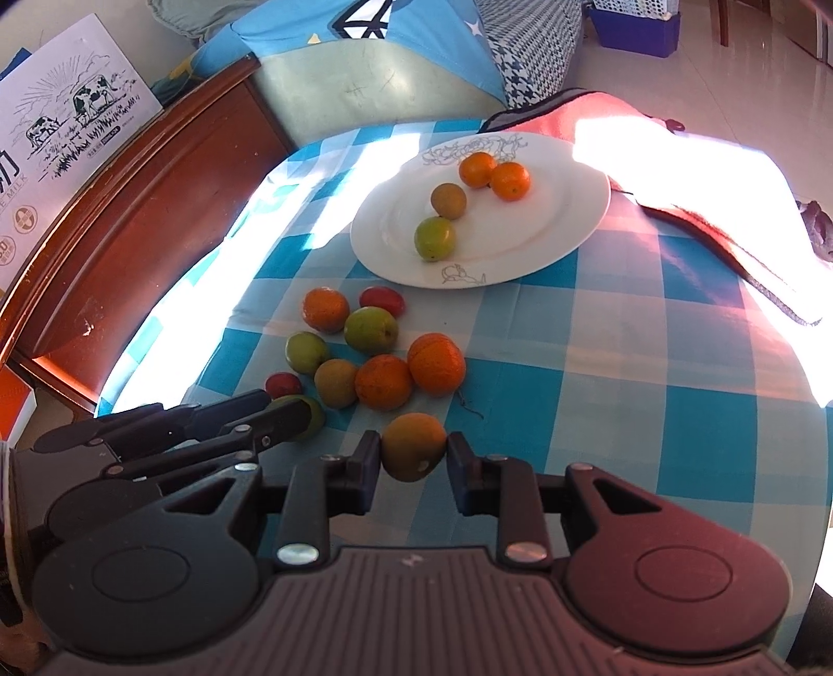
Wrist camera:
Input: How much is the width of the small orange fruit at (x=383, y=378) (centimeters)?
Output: 3.1
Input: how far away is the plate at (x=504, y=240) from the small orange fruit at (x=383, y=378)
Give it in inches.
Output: 5.0
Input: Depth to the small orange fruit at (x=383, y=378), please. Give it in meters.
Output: 0.200
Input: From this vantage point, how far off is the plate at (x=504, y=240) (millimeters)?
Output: 249
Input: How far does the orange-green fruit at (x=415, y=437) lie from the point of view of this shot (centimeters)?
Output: 13.3
